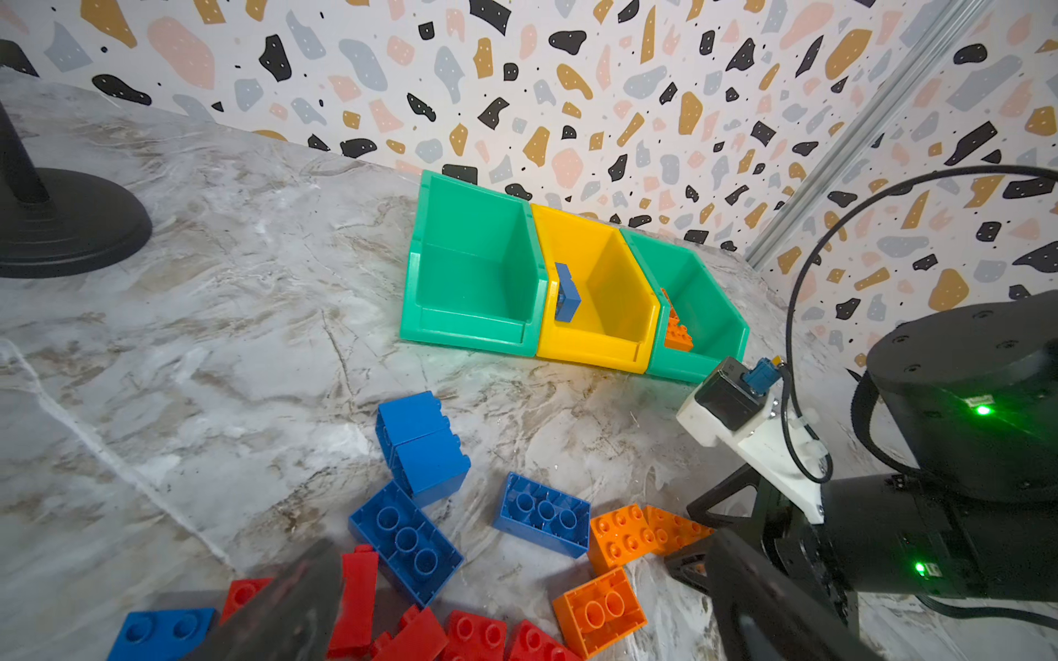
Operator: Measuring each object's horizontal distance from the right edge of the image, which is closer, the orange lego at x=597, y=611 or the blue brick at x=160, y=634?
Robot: the orange lego
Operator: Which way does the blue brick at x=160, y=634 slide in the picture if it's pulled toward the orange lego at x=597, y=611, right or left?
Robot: right
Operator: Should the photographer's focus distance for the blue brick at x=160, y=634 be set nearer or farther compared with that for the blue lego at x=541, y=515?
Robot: nearer
